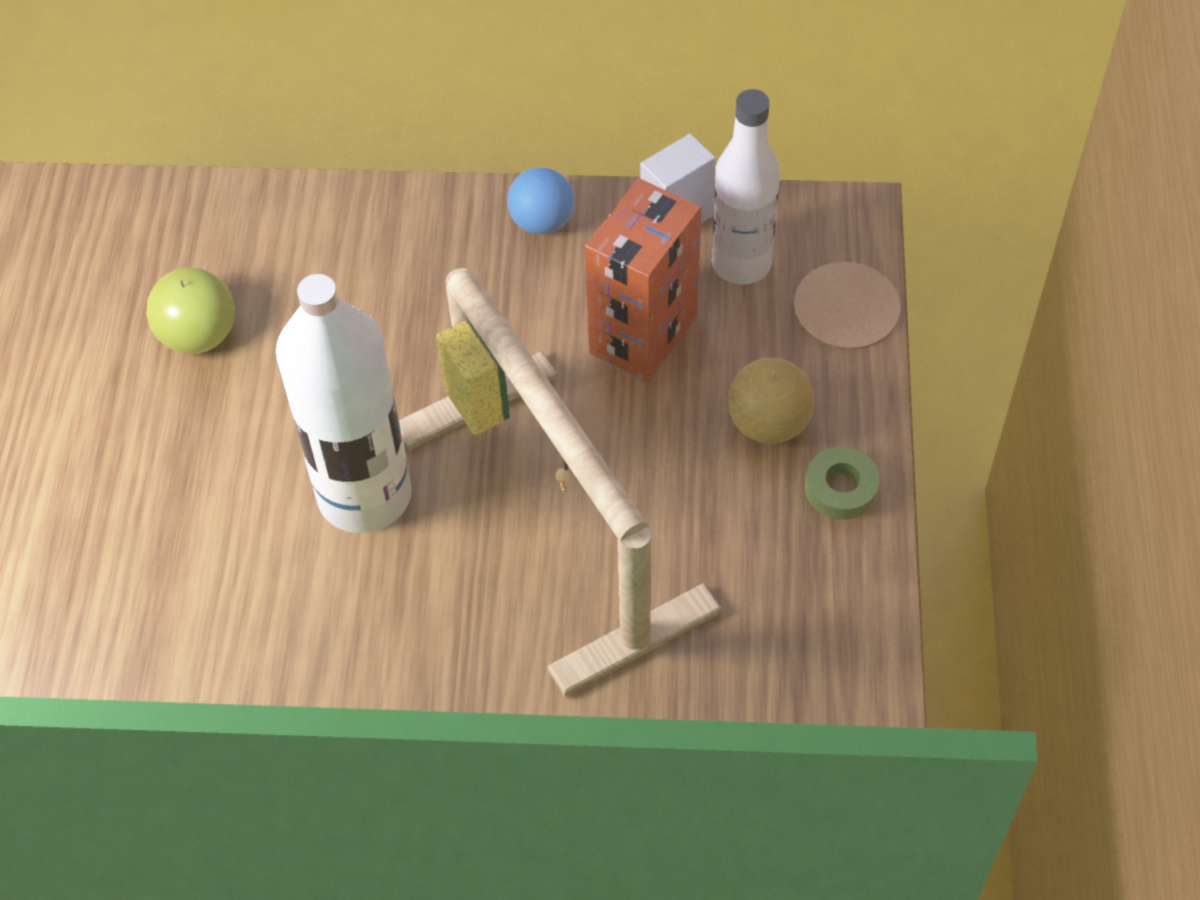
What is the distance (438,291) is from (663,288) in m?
0.27

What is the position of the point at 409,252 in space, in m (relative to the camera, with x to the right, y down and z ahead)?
(-0.191, -0.198, 1.949)

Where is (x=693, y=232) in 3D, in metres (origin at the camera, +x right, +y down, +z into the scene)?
(0.085, -0.198, 1.771)

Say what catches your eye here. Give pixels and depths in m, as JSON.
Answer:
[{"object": "sponge", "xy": [472, 377], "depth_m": 1.677}]

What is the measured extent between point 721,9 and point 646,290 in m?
1.35

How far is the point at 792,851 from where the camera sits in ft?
4.48

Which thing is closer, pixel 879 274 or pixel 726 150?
pixel 726 150

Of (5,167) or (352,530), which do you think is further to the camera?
(5,167)

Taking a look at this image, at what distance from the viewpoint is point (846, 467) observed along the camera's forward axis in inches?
70.53

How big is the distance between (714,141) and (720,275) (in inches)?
37.24

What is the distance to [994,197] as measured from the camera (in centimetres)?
276.2

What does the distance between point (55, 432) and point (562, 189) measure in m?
0.54

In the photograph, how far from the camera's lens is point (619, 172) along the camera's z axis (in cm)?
280.0

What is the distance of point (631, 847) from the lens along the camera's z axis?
4.504 ft

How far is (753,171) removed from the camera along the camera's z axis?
178.9 cm

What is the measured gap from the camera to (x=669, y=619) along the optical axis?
5.615 feet

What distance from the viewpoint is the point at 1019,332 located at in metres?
2.64

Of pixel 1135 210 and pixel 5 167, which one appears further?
pixel 5 167
